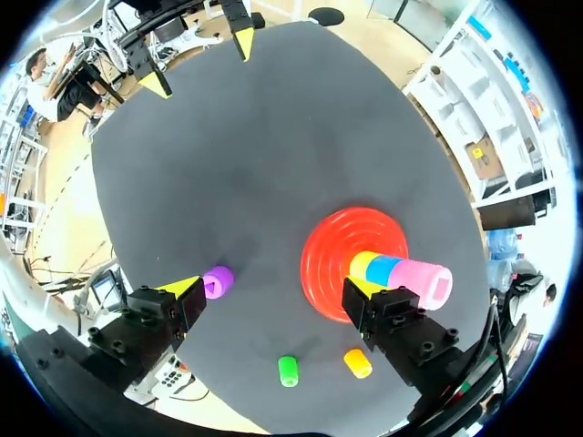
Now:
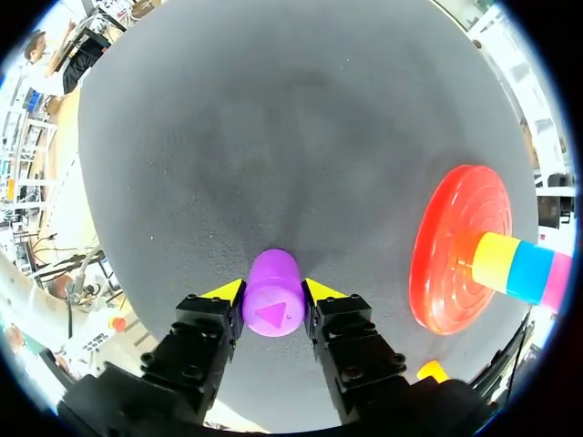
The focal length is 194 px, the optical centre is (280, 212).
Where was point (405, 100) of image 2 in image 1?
[297, 177]
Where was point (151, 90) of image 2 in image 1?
[154, 170]
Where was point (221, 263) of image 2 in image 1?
[198, 271]
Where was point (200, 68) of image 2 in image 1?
[183, 162]
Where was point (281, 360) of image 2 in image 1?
[233, 332]
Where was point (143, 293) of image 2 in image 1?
hidden
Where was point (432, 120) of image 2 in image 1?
[316, 186]
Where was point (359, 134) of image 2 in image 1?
[263, 204]
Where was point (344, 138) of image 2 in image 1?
[255, 208]
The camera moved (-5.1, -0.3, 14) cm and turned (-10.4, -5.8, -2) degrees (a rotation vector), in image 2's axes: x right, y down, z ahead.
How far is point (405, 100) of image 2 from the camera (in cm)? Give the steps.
Same point in image 1: (297, 177)
Lens distortion: too large to triangulate
Depth: about 11.5 cm
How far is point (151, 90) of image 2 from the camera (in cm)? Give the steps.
Same point in image 1: (154, 170)
Lens distortion: too large to triangulate
Depth: about 13.2 cm
